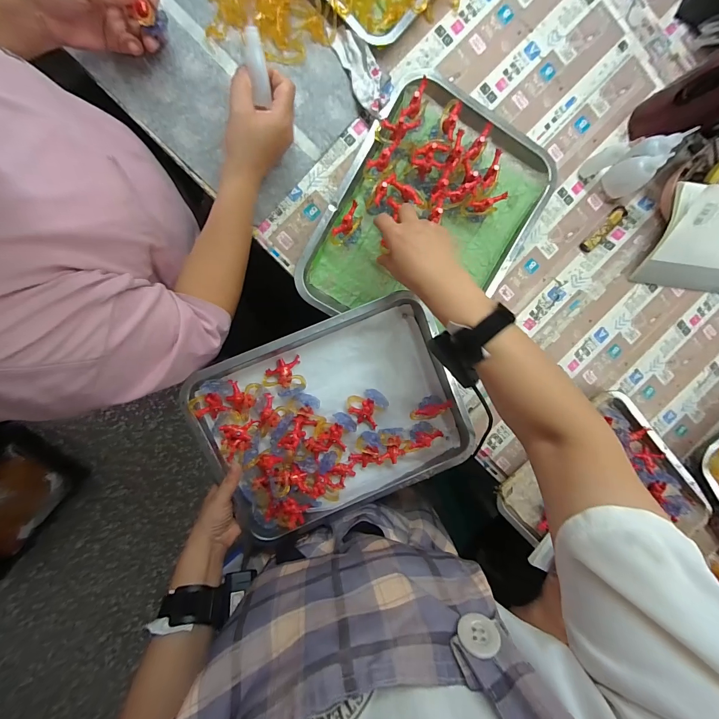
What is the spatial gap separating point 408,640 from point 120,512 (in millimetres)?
1375

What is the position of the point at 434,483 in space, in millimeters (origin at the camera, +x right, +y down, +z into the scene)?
(233, 386, 1050)

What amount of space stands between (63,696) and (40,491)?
831 millimetres

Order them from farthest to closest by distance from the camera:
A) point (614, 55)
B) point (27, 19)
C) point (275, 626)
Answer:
point (614, 55), point (27, 19), point (275, 626)

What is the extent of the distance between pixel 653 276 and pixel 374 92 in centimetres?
47.8

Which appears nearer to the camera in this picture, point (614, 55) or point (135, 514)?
point (614, 55)

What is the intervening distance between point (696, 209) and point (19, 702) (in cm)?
229.7

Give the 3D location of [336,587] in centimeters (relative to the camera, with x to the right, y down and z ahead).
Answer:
(-1.8, 17.4, 25.8)

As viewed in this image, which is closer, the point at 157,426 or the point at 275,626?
the point at 275,626

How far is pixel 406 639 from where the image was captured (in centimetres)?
19.9

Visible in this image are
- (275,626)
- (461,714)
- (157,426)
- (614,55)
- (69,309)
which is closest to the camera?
(461,714)

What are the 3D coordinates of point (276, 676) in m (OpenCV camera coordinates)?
(-0.050, 0.192, 0.205)

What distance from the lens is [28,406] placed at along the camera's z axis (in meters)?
0.279

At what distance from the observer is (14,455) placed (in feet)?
3.563

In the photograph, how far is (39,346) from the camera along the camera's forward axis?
0.262 m

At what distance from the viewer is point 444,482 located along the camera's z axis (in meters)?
1.030

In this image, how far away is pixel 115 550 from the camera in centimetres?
122.4

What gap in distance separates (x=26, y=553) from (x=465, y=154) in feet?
5.490

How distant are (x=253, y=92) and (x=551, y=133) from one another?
41.5 cm

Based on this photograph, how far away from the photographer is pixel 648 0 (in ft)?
1.575

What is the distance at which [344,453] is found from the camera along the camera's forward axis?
50.0cm

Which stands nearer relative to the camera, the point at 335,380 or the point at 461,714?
the point at 461,714

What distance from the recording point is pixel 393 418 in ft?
1.633
